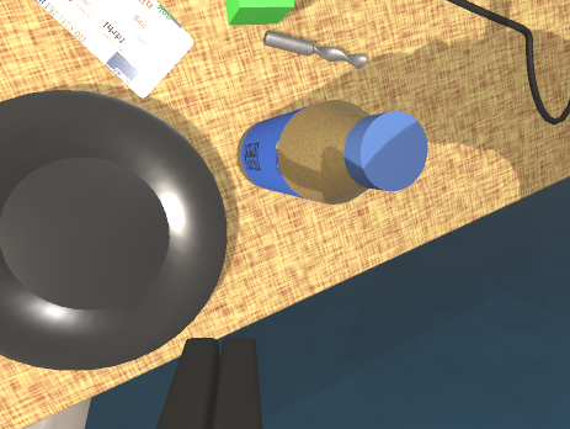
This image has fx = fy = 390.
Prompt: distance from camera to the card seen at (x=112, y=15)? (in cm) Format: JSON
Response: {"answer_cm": 25.4}

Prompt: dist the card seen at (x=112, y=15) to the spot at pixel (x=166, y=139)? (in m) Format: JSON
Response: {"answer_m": 0.083}

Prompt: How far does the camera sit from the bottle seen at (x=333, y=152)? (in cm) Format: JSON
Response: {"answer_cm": 16.8}

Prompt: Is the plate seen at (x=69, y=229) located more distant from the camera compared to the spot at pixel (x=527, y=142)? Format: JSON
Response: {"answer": false}

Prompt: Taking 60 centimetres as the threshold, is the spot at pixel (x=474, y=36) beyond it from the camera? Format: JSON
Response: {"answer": false}

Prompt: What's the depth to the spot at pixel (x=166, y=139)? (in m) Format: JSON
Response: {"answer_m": 0.263}

